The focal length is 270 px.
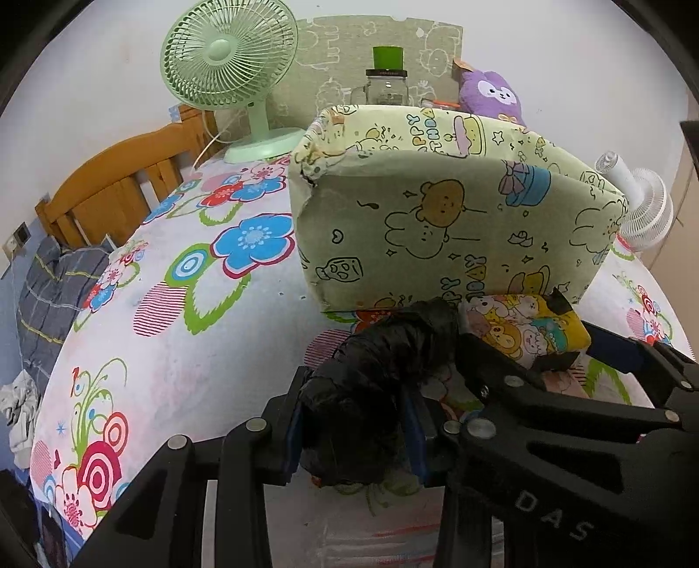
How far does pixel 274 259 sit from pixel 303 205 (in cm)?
11.0

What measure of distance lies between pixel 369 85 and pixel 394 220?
1.345ft

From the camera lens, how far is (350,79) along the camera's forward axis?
0.42 m

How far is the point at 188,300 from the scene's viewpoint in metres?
0.18

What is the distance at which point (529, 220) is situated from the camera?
103 mm

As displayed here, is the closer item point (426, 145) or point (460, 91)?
point (426, 145)

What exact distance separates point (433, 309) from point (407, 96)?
17.41 inches

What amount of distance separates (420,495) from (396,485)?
0.01 m

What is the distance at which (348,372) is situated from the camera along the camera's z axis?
0.282 ft

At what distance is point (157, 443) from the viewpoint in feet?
0.36

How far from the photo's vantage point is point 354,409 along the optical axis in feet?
0.26

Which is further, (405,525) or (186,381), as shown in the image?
(186,381)

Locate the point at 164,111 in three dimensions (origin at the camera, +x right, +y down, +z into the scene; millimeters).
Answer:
(-460, -475, 403)

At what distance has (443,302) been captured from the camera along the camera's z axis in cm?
12.6

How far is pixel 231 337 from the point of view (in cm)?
15.9

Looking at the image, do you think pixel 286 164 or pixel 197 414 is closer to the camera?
pixel 197 414

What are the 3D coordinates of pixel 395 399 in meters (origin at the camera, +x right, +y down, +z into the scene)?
(0.015, 0.034, 0.092)
